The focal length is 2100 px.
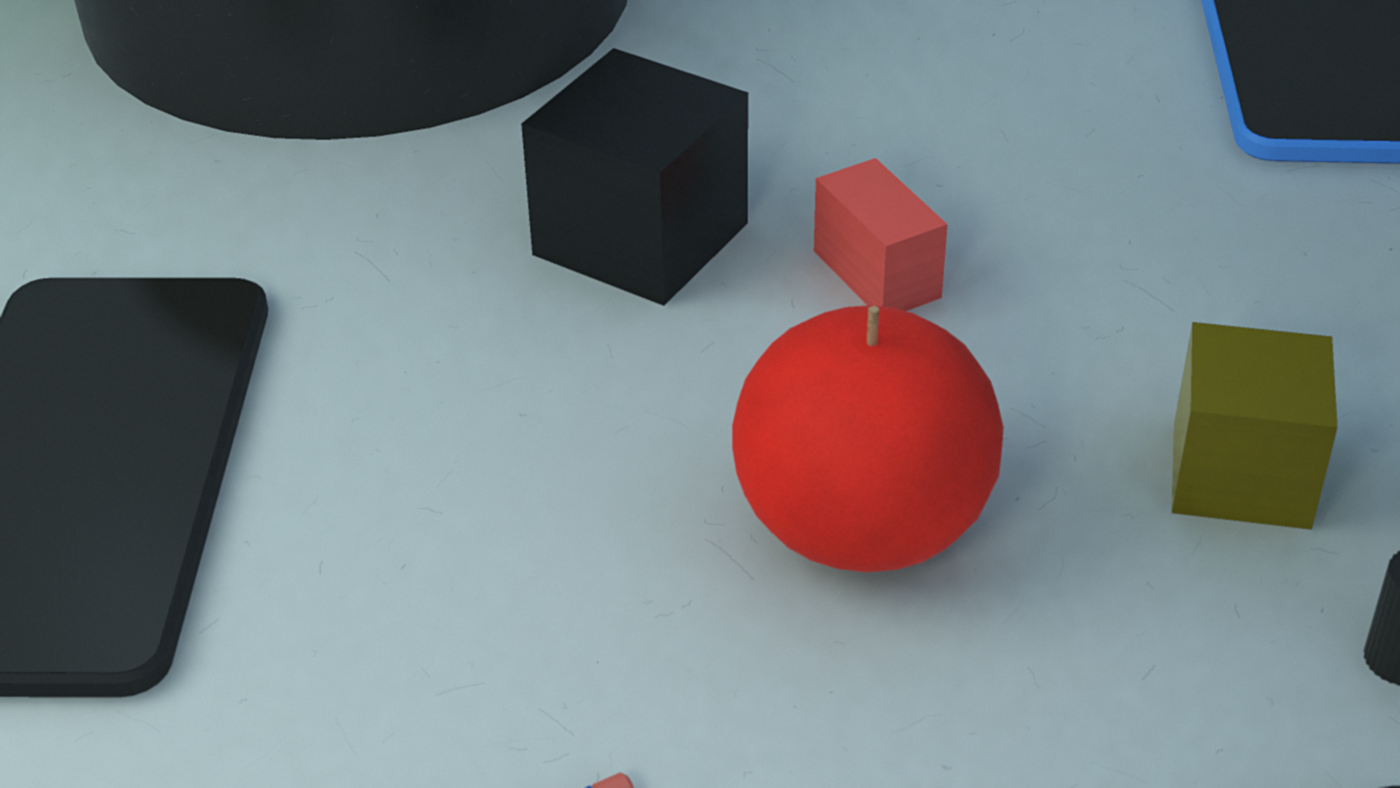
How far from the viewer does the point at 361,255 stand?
0.629m

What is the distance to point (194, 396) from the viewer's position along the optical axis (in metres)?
0.569

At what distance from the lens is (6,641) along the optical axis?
1.650 ft

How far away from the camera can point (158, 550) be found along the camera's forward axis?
20.68 inches

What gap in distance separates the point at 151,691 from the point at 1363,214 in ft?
1.250

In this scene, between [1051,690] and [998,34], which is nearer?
[1051,690]

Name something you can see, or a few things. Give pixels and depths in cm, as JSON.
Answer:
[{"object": "phone", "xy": [112, 470], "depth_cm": 54.8}]

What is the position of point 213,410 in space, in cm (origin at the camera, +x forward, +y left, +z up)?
(56.5, 13.1, -0.4)

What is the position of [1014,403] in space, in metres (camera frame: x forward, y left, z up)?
(0.575, -0.086, -0.003)

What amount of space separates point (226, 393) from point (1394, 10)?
411mm

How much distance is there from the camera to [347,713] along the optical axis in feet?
1.625

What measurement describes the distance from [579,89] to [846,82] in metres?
0.122

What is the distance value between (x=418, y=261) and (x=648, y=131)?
0.278 ft

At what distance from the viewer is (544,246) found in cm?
62.3

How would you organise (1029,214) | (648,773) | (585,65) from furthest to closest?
(585,65) → (1029,214) → (648,773)

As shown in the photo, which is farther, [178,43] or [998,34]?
[998,34]

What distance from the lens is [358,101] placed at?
2.189 feet

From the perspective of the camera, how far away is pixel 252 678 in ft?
1.653
